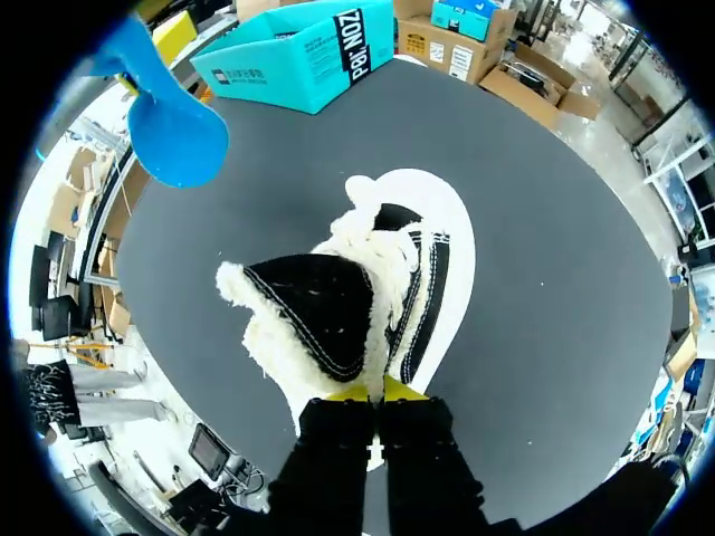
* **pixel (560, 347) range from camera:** 21.1 cm
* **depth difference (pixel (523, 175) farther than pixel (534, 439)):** 4.6 cm
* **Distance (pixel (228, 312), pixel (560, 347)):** 41.1 cm
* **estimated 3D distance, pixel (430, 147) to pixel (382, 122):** 7.9 cm
